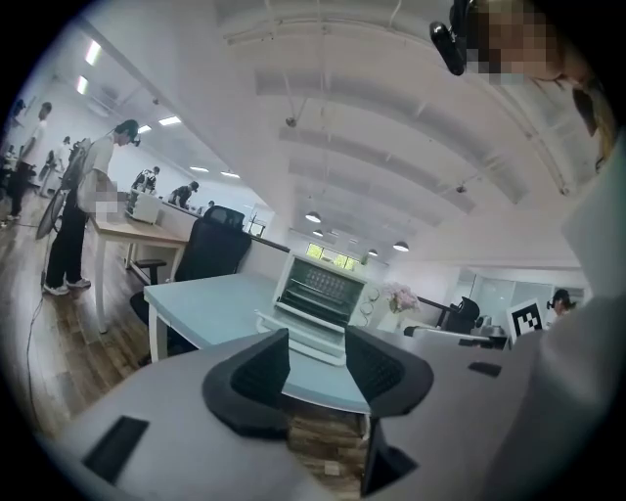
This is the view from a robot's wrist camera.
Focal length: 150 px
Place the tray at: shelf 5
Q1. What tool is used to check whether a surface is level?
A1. A spirit level

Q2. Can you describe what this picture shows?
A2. A fisheye view from a gripper shows a small white toaster oven on a light blue table in a bright workspace with wood-look flooring, where several people are standing or working.

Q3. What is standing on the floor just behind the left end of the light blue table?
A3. A black office chair

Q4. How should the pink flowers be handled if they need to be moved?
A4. Hold them gently from below and avoid squeezing the petals.

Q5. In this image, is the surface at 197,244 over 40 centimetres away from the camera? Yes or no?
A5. yes

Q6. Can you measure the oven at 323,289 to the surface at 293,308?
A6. 26.9 centimetres

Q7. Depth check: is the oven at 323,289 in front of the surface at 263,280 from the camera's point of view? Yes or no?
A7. yes

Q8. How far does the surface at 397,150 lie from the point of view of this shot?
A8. 240.1 centimetres

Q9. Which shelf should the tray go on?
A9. Shelf 5

